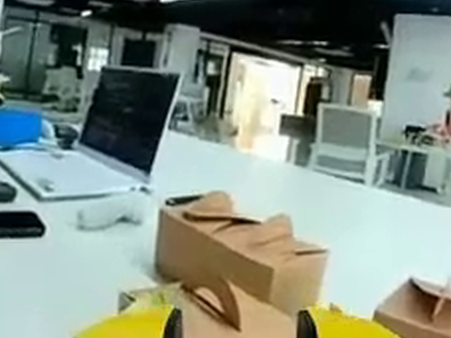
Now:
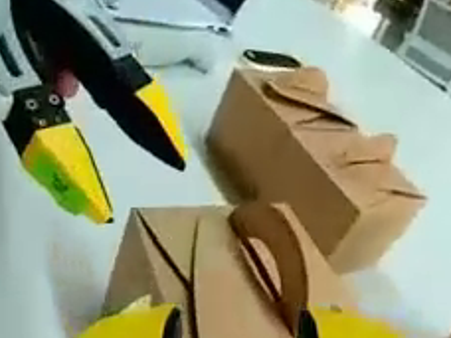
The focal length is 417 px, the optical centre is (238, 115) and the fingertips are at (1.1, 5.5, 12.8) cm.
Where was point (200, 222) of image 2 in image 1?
[162, 291]
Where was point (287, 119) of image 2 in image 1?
[206, 230]
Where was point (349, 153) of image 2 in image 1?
[256, 237]
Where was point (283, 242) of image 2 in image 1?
[222, 290]
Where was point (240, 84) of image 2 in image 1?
[165, 218]
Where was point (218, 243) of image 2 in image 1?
[177, 297]
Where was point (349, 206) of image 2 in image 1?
[265, 268]
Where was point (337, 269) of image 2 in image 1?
[280, 310]
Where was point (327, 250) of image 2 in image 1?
[264, 299]
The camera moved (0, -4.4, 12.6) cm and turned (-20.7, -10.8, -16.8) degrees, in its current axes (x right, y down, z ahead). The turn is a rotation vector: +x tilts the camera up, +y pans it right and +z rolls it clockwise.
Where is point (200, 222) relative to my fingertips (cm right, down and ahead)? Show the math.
Same point in image 1: (162, 291)
Lens distortion: too large to triangulate
Estimated depth ≈ 19.4 cm
Right of the camera = (x − centre x) × depth / focal length = (200 − 238) × 19.4 / 417 = -1.8 cm
Down from the camera = (y − centre y) × depth / focal length = (222 − 115) × 19.4 / 417 = 5.0 cm
From the fingertips = (right, down, depth) − fingertips = (-1.8, 5.0, 19.4) − (1.1, 5.5, 12.8) = (-2.9, -0.5, 6.6) cm
Between the fingers? no
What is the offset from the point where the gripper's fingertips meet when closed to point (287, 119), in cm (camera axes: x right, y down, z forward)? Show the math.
Same point in image 1: (206, 230)
Lens distortion: too large to triangulate
Estimated depth ≈ 33.4 cm
Right of the camera = (x − centre x) × depth / focal length = (287 − 238) × 33.4 / 417 = 3.9 cm
Down from the camera = (y − centre y) × depth / focal length = (119 − 115) × 33.4 / 417 = 0.3 cm
From the fingertips = (right, down, depth) − fingertips = (3.9, 0.3, 33.4) − (1.1, 5.5, 12.8) = (2.8, -5.2, 20.6) cm
Between the fingers? no
